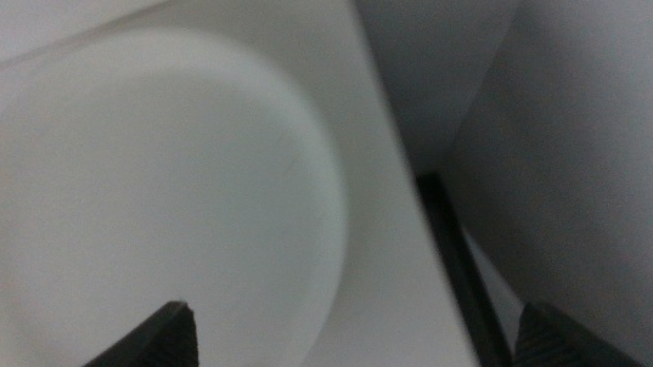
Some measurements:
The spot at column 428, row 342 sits 24.4 cm from the camera.
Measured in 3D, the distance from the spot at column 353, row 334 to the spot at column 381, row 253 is 3.9 cm.
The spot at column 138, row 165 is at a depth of 27.2 cm.
